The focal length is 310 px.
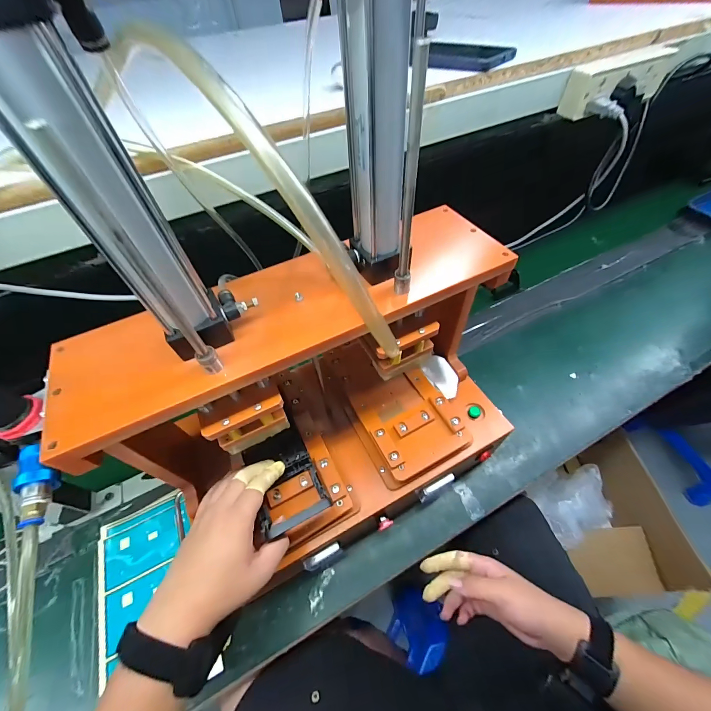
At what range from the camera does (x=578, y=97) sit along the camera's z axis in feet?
1.358

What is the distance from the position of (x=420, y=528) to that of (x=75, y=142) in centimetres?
56.2

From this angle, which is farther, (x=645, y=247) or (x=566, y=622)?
(x=645, y=247)

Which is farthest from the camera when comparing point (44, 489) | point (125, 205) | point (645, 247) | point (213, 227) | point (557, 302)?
point (213, 227)

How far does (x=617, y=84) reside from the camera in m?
0.417

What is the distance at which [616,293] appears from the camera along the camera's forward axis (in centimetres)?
79.5

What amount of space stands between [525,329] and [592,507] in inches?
24.35

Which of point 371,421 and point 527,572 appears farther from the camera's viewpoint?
point 527,572

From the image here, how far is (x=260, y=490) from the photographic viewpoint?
326mm

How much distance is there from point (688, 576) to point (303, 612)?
3.209ft

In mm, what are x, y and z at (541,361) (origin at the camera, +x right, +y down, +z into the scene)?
(404, 12, 681)

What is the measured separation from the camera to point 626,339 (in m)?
0.706

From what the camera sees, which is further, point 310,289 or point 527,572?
point 527,572

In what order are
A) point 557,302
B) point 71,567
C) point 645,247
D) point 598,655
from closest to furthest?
point 598,655 → point 71,567 → point 557,302 → point 645,247

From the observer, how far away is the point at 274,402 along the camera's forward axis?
29.3cm

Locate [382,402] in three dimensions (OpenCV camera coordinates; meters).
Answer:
(0.039, 0.068, 0.459)

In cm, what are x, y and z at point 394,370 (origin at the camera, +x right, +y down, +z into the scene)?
(4.3, 1.7, 34.7)

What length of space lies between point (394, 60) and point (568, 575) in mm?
700

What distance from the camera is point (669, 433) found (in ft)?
3.871

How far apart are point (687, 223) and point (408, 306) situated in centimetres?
115.6

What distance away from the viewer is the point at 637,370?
649mm

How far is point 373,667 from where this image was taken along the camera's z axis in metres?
0.499

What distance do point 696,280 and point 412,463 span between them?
893 millimetres
